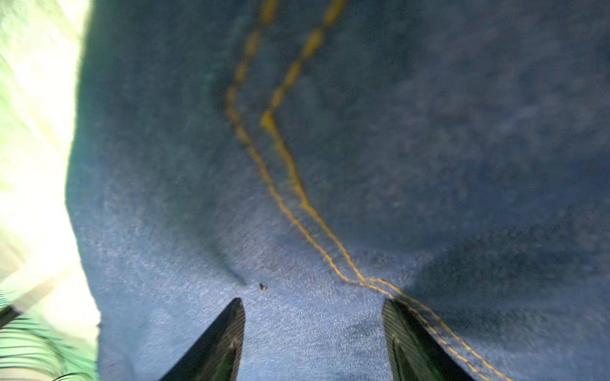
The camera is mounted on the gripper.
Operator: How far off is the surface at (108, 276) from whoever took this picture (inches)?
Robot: 6.0 in from the camera.
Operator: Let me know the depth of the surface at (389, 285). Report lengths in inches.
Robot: About 3.5 in from the camera.
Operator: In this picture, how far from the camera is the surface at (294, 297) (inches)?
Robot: 4.5 in or so.
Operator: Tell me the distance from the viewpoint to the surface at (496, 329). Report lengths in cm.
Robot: The camera is 8.1 cm from the surface at (496, 329).
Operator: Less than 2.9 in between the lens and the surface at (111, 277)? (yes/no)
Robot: No
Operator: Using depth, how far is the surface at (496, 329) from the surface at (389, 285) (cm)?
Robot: Best guess: 4.0 cm.
